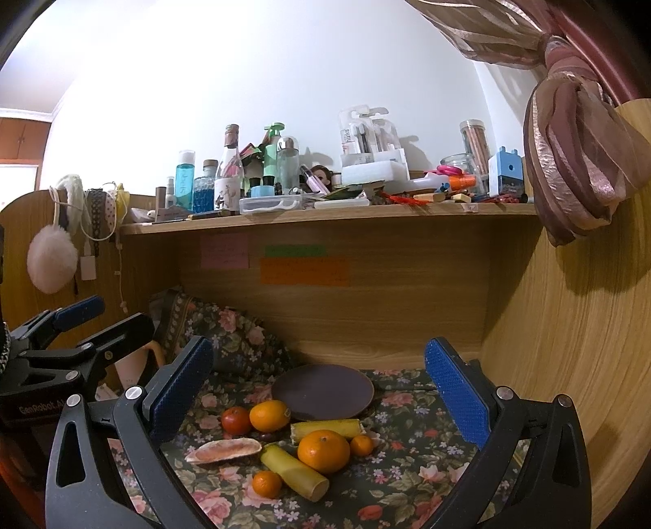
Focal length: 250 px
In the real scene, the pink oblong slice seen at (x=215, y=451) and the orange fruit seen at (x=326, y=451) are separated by 0.151 m, point to point.
